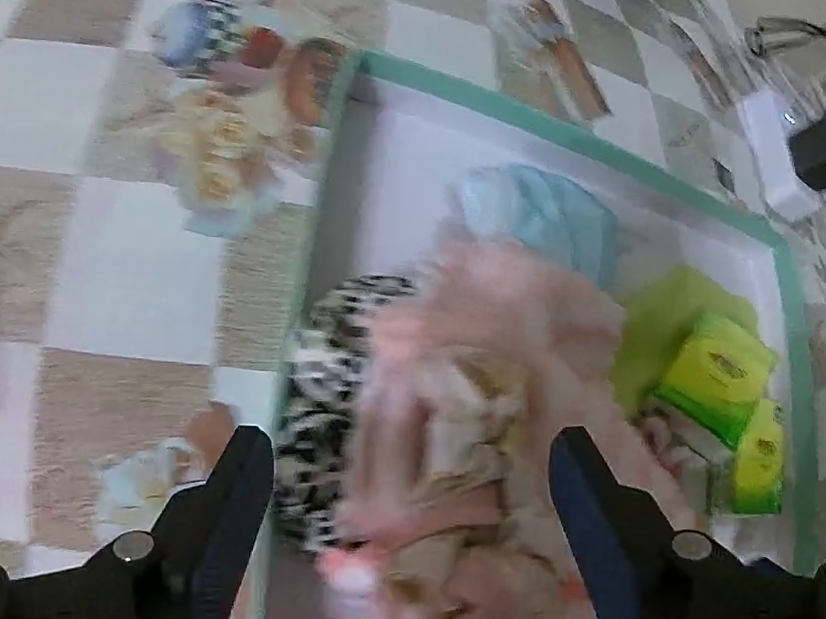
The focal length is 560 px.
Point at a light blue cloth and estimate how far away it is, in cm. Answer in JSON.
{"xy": [528, 205], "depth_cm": 22.4}
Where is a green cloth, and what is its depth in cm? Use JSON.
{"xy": [664, 312], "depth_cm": 25.7}
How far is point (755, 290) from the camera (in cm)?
31.1
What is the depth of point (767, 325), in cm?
30.2
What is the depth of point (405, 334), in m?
0.147
